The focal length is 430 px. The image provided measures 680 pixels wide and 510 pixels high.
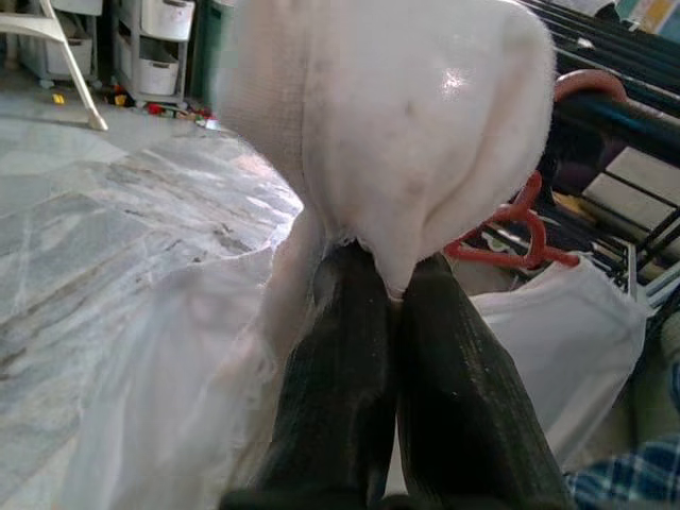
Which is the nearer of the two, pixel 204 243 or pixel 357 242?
pixel 357 242

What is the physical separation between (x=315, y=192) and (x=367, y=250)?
1.4cm

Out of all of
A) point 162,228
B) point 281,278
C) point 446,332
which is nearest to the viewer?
point 446,332

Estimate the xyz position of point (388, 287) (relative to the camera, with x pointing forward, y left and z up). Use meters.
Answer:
(0.070, -0.008, -0.006)

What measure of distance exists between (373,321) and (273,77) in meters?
0.040

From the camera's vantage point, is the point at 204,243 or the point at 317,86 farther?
the point at 204,243

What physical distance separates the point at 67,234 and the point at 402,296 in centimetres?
136.7

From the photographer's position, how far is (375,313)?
0.206 ft

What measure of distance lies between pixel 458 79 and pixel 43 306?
1.177 metres

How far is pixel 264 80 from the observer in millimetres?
68

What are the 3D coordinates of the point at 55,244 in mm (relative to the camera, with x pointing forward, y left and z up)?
(1161, 751, 15)

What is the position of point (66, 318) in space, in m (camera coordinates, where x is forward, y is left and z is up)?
(0.997, 0.620, -0.155)

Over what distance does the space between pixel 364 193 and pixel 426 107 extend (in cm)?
1.6

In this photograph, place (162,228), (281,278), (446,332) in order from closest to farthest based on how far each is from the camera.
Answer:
(446,332) < (281,278) < (162,228)

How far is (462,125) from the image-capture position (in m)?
0.067

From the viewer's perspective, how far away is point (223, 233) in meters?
1.438

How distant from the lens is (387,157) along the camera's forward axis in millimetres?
66

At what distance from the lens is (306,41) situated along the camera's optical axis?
0.064 metres

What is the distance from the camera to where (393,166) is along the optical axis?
0.217 feet

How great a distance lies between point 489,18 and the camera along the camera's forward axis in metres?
0.067

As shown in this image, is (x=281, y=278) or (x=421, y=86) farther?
(x=281, y=278)

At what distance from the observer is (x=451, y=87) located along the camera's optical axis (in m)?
0.066

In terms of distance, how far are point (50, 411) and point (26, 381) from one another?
86mm
